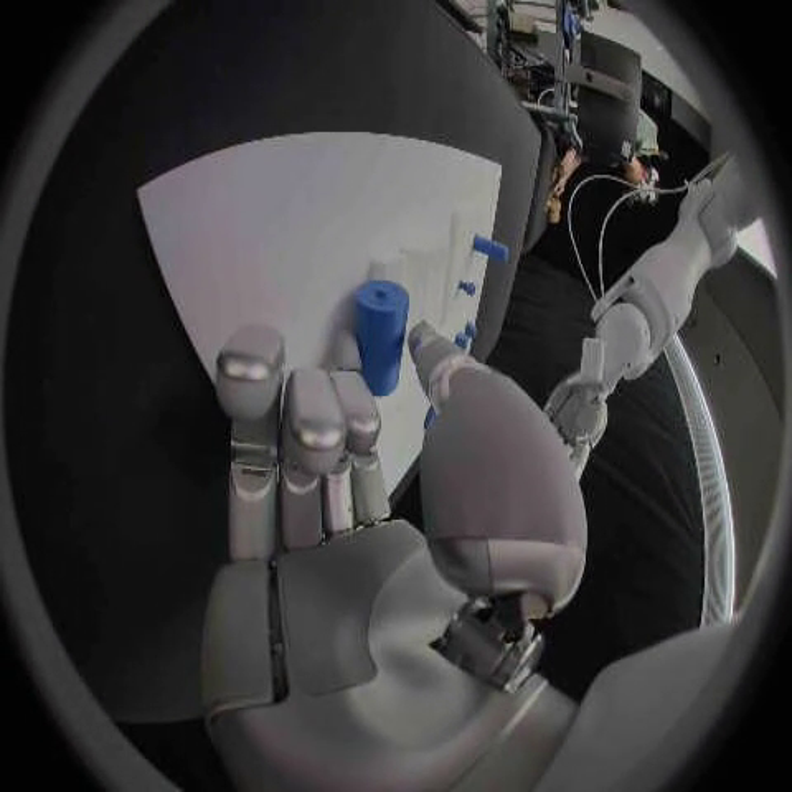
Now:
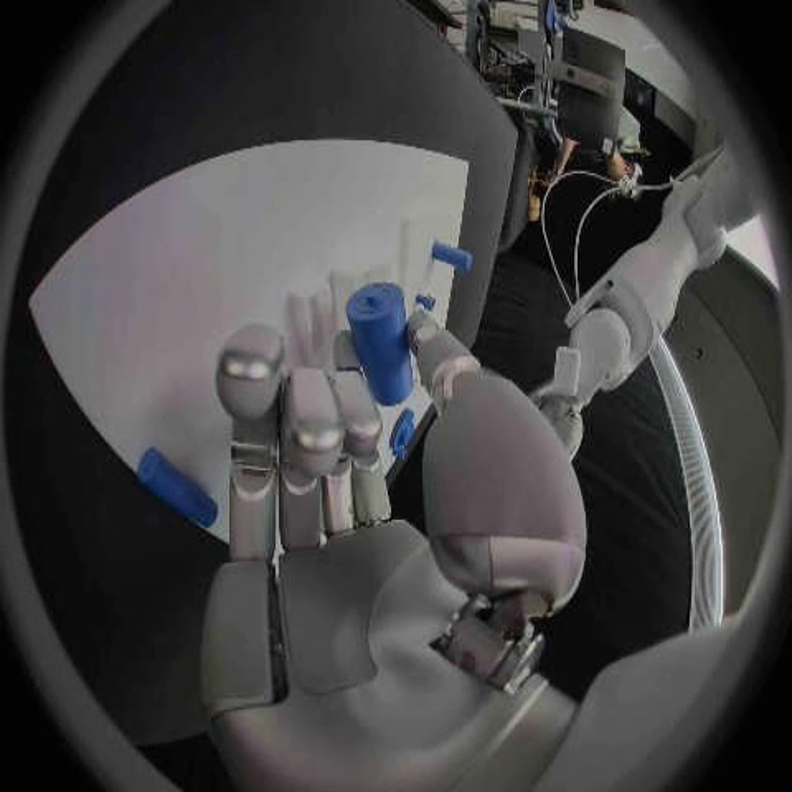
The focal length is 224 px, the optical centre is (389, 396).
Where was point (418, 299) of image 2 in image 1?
[460, 285]
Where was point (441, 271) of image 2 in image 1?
[479, 262]
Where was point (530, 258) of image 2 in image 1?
[550, 260]
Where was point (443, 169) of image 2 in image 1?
[476, 169]
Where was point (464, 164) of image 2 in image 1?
[496, 165]
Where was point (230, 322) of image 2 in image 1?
[320, 277]
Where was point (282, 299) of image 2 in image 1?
[362, 266]
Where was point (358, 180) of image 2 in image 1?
[422, 174]
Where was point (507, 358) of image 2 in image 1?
[527, 359]
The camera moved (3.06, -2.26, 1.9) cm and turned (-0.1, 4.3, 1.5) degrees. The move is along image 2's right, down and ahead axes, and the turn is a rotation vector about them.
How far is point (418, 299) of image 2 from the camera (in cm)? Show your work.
In image 1: (460, 285)
Lens distortion: too large to triangulate
Depth: about 23.2 cm
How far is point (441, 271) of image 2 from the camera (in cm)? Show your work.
In image 1: (479, 262)
Lens distortion: too large to triangulate
Depth: about 26.9 cm
